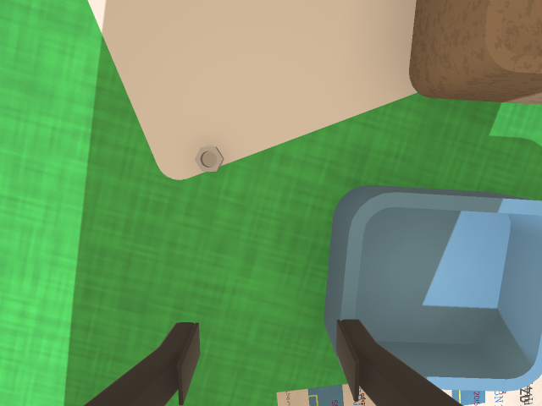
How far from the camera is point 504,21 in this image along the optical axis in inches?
6.99

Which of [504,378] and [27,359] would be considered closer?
[504,378]

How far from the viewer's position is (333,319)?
17.9cm

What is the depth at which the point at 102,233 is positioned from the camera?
190 mm

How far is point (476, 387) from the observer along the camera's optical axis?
174 millimetres

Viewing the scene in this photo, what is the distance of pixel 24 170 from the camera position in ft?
0.600

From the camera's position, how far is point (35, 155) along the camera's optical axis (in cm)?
18.2

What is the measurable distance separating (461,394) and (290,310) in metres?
0.121

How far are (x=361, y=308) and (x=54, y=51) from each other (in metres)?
0.216

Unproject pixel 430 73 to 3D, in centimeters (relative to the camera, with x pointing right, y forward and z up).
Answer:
(7.6, 16.2, 6.2)

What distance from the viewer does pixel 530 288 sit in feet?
0.588

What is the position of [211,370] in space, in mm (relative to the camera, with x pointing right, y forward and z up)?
(-36, 205, -100)

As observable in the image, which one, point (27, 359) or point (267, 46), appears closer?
point (267, 46)

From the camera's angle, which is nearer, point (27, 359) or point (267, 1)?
point (267, 1)

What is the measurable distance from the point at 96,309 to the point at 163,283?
0.041 meters

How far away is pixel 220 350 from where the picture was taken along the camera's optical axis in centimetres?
20.3

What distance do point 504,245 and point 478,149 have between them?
0.190 feet
